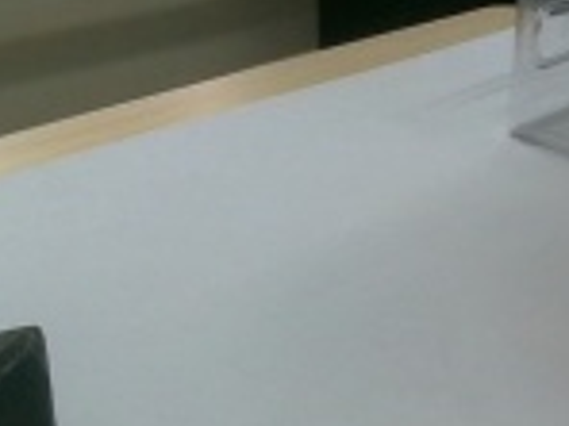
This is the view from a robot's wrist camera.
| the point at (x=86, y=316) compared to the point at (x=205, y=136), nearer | the point at (x=86, y=316) |
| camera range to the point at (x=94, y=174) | 394 mm |
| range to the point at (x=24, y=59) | 1534 mm |
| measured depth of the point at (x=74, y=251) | 334 mm |
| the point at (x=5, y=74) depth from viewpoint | 1524 mm |
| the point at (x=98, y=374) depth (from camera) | 266 mm |
